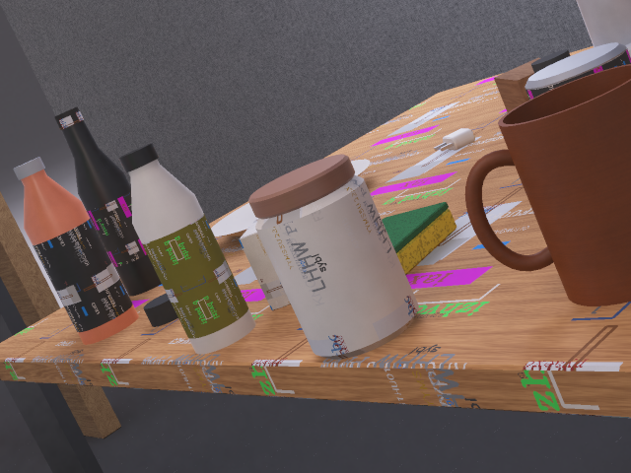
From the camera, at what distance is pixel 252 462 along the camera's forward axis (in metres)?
2.479

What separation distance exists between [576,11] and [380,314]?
284.7cm

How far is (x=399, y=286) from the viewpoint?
0.663m

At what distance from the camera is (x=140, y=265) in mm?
1190

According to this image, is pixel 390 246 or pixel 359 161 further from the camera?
pixel 359 161

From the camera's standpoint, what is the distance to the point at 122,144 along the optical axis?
17.675 feet

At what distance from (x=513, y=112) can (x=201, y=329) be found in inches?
13.33

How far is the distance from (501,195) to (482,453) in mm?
1226

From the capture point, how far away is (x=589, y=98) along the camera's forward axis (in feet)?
1.987

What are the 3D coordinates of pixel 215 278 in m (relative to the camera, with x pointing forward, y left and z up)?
(0.812, 0.081, -0.034)

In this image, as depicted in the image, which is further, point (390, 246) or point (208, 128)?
point (208, 128)

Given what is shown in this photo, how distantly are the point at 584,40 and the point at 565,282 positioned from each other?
288.6cm

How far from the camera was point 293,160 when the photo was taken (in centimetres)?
451.9

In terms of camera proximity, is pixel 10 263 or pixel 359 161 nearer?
pixel 359 161

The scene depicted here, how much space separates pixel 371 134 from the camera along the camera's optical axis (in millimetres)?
1664

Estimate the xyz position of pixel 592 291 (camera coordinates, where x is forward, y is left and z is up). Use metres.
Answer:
(0.565, -0.156, -0.031)

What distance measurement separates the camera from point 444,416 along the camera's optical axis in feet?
7.416

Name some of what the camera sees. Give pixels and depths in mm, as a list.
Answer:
- jar [334,258]: 640 mm
